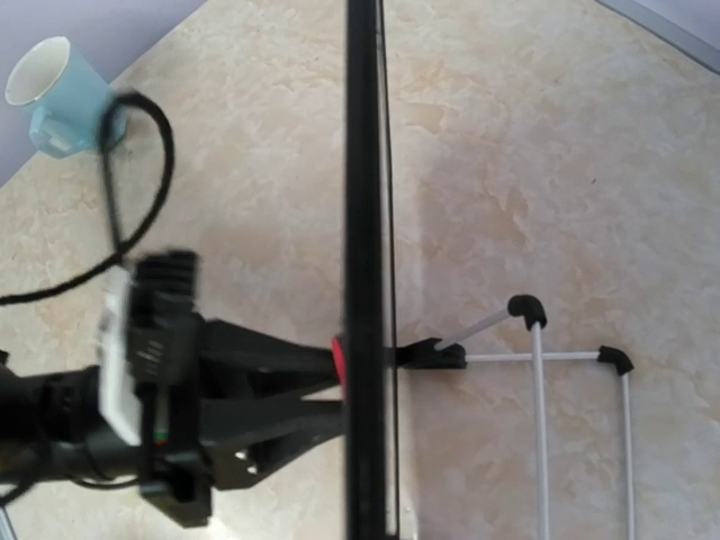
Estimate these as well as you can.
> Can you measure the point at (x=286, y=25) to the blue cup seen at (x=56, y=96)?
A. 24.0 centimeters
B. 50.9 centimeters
A
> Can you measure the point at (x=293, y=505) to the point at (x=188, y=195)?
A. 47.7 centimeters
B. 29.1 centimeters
B
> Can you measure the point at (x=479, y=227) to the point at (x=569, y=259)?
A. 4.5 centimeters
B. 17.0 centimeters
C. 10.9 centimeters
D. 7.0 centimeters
D
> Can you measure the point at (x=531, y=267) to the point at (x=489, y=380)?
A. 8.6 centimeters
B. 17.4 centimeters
A
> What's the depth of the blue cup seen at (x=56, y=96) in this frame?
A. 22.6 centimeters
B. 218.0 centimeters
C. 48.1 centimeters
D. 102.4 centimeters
C
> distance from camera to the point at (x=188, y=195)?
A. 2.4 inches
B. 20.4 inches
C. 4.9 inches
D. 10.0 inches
B
